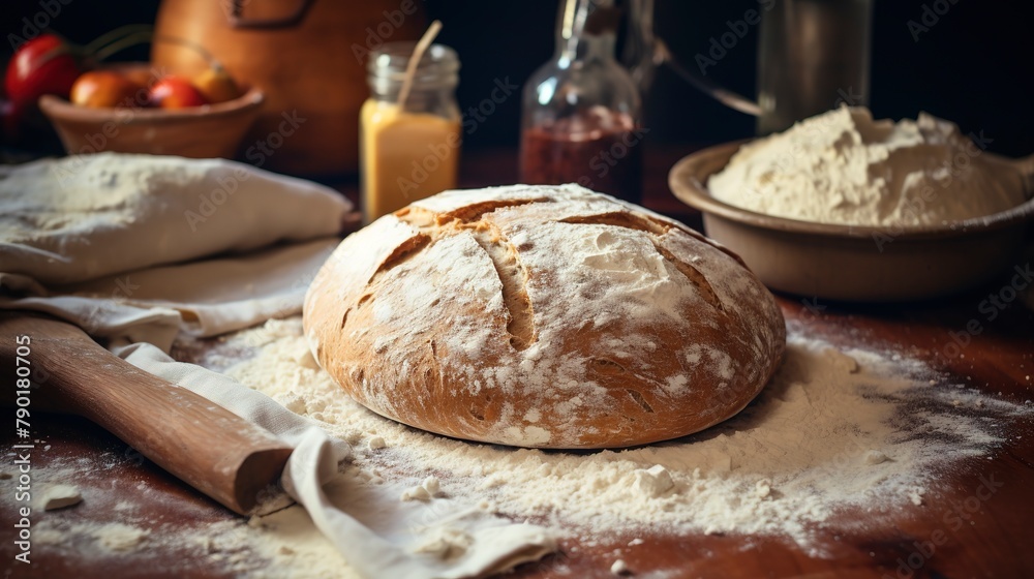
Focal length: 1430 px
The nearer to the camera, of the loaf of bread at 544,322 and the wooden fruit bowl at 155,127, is the loaf of bread.
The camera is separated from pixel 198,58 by 1.108 meters.
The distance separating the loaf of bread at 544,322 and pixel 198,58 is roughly 0.479 meters.
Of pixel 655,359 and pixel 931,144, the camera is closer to pixel 655,359.
